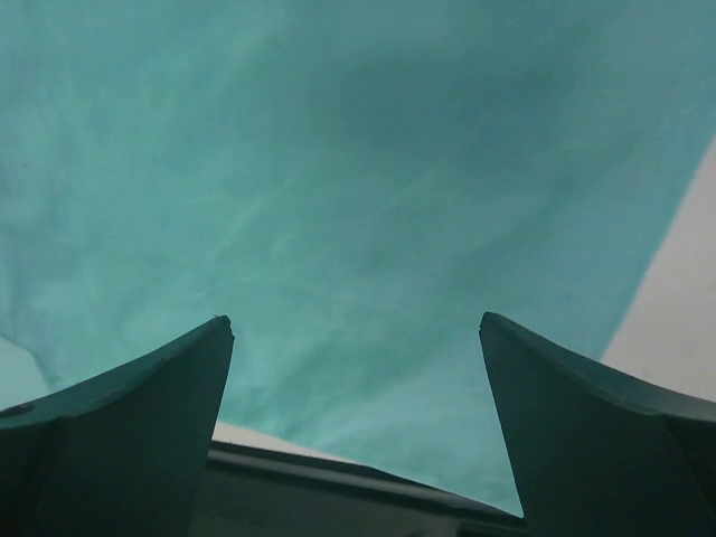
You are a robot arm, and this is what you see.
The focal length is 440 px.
Looking through the camera, the spot at pixel (36, 320) is about 35.5 centimetres away.
The spot at pixel (575, 402) has a depth from the camera of 8.5 centimetres.
A straight line from the spot at pixel (571, 470) to the spot at pixel (526, 413) would be 2.3 centimetres long.
The camera is separated from the spot at pixel (368, 107) by 20.8 centimetres.
